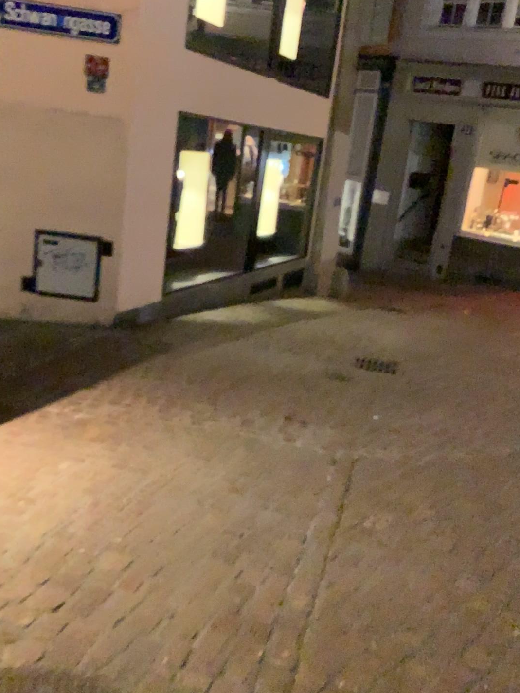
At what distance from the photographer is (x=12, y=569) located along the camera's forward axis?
257 centimetres

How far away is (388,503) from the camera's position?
11.8ft

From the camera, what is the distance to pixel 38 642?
219cm

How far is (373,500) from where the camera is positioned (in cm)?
362

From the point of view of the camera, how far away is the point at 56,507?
10.2 feet

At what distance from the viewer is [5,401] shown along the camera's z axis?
446cm

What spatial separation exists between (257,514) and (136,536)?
0.59 m

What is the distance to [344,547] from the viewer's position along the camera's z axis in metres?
3.07

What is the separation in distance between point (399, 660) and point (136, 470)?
5.61ft

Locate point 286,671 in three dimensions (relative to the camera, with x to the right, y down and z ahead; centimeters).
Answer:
(8, 93, 220)

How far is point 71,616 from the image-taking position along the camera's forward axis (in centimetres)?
234

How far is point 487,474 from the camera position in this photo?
407cm

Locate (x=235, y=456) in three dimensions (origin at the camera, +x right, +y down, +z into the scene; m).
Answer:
(-0.13, 0.57, 4.04)

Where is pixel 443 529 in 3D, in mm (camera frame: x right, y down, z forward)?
(789, 787, 3321)
